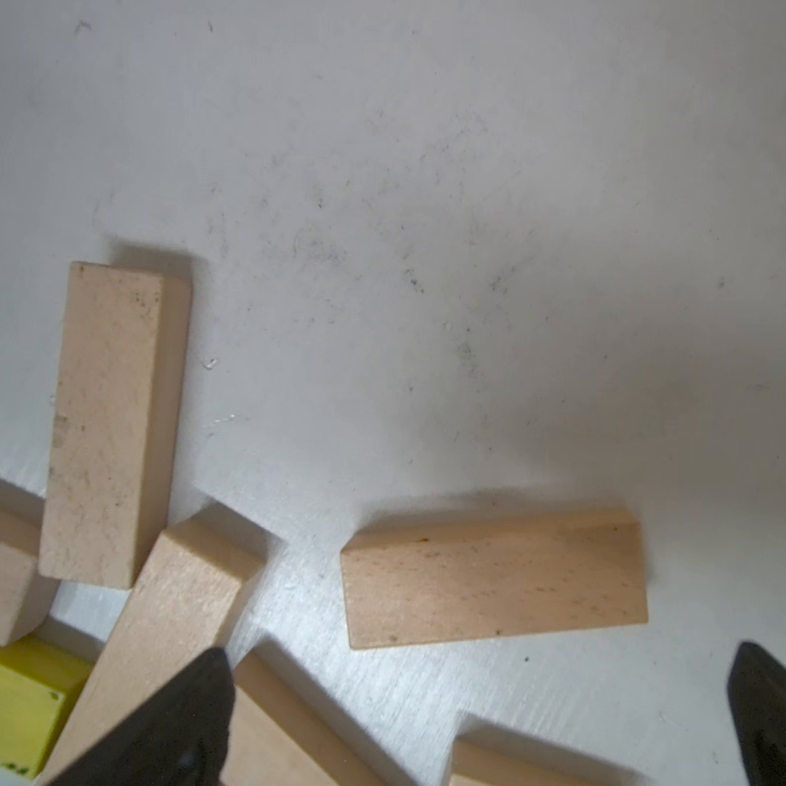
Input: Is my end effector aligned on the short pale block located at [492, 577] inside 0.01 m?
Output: no
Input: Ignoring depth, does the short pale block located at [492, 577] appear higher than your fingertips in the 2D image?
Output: yes
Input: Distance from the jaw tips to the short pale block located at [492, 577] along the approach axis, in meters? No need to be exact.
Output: 0.05 m
